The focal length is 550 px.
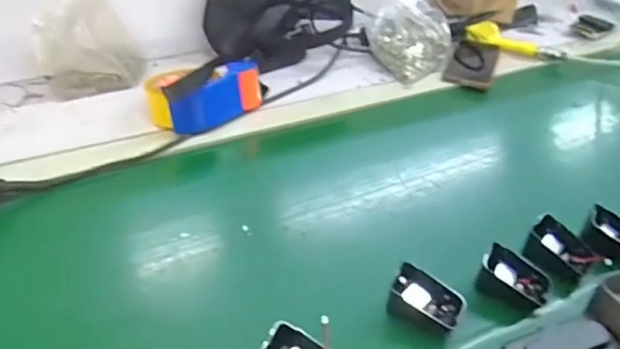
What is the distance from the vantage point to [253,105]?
2.599ft

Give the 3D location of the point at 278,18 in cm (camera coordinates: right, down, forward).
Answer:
(-5.9, -29.1, 101.8)

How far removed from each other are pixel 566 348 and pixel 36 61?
2.394 ft

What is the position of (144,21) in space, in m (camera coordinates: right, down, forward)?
(-0.315, -0.293, 1.045)

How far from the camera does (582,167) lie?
1.05 metres

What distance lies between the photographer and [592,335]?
481 millimetres

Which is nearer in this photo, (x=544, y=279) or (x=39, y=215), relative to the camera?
(x=544, y=279)

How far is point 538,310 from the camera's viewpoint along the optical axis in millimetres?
540

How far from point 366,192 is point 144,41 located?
1.935 feet

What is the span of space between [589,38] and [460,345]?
30.29 inches

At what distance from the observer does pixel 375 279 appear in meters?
0.64

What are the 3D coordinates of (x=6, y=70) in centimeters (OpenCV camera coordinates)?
(-55.0, -19.0, 99.5)

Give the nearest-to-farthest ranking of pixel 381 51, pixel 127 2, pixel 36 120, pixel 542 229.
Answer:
1. pixel 542 229
2. pixel 36 120
3. pixel 381 51
4. pixel 127 2

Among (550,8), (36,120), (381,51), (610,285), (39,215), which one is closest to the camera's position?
(610,285)

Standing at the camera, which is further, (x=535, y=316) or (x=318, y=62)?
(x=318, y=62)

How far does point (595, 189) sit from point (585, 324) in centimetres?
62.7

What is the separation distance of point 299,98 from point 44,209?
0.40 metres

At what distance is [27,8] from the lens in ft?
3.29

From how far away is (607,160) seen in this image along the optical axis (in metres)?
1.02

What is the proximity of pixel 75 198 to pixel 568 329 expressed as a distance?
1.898 ft

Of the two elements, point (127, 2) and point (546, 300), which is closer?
point (546, 300)

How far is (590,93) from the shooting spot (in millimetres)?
1002

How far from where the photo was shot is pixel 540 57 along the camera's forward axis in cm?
102.3
